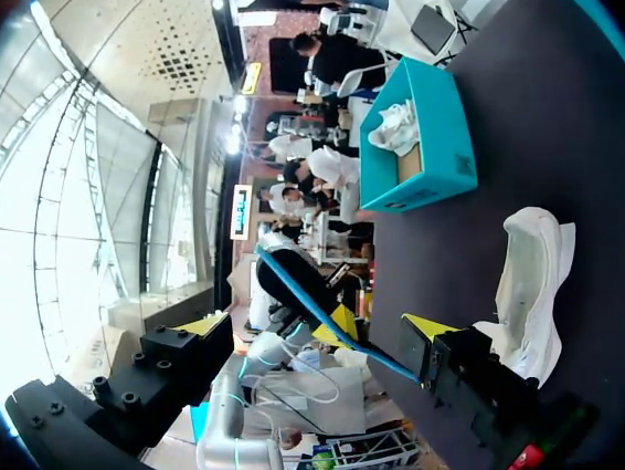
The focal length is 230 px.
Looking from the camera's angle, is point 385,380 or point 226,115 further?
point 226,115

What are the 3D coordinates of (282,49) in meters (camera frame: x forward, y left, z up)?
(4.443, 0.788, 4.656)

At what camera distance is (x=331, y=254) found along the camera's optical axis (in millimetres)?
2835

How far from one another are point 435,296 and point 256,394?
886mm

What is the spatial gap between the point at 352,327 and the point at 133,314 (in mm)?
5637

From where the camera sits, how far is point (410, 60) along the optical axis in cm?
37.2

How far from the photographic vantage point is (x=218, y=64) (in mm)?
4330

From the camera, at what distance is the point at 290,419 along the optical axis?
805 mm

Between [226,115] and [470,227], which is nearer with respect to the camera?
[470,227]

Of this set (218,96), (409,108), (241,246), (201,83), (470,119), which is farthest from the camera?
(241,246)

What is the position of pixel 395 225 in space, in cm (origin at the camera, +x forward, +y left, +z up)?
(76.1, -28.5, 3.4)

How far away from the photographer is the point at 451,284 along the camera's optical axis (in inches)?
17.68

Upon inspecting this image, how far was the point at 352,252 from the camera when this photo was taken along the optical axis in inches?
116.53

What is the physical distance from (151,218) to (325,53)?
5.23 meters

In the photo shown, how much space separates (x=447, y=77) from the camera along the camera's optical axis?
382mm

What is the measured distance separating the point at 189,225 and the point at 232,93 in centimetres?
378.1

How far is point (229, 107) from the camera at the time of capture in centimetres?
538.0

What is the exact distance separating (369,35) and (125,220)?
6002 millimetres

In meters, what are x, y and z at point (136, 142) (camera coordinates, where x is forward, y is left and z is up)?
(4.040, 4.212, 2.196)

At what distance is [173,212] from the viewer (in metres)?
5.25

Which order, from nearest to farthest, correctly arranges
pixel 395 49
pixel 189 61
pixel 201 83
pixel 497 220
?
pixel 497 220 < pixel 395 49 < pixel 189 61 < pixel 201 83

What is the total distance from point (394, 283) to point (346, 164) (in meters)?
1.76

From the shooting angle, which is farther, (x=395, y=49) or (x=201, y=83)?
(x=201, y=83)
